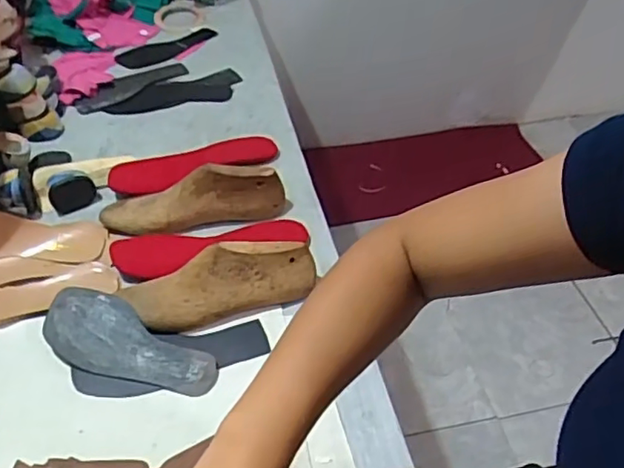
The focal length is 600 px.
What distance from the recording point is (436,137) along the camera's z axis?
7.571 ft

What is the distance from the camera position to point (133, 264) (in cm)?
73.0

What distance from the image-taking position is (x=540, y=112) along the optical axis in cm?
247.6

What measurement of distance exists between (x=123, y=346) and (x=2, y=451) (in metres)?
0.15

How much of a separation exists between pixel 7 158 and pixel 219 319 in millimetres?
413

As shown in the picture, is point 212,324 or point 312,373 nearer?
point 312,373

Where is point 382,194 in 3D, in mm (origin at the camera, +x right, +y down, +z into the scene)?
(244, -137, 2054)

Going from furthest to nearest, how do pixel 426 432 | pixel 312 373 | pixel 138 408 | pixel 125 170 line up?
pixel 426 432 → pixel 125 170 → pixel 138 408 → pixel 312 373

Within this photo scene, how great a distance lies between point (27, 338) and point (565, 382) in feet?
4.34

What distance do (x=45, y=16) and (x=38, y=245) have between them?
746 millimetres

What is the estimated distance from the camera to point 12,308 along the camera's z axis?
2.314 ft

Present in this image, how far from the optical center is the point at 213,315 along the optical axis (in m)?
0.67

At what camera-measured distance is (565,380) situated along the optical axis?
152.9 centimetres

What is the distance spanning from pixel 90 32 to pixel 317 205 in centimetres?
68.0

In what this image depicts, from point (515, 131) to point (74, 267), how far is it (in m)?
2.02

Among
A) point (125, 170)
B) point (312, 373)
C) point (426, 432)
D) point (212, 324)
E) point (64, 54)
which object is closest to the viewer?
point (312, 373)

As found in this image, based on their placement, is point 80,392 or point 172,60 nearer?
point 80,392

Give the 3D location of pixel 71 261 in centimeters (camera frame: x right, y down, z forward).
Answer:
(-30.8, 3.6, 76.2)

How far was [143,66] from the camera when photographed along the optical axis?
1.14 meters

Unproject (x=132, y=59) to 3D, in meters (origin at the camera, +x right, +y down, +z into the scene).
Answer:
(-0.351, -0.341, 1.163)

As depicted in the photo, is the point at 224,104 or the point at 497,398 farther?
the point at 497,398

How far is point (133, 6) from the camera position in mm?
1302

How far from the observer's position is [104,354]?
64.5 centimetres
